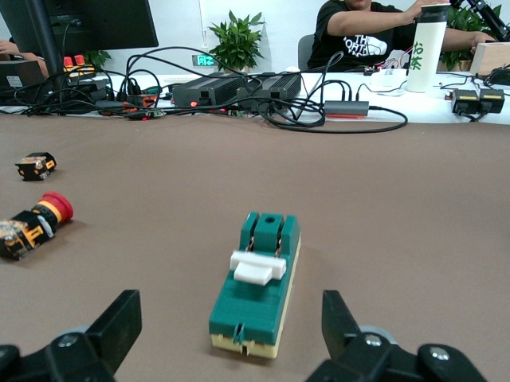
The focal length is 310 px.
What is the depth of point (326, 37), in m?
1.591
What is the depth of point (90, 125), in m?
0.717
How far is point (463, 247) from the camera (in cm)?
28.5
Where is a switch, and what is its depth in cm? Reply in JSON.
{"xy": [259, 287], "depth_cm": 21.4}
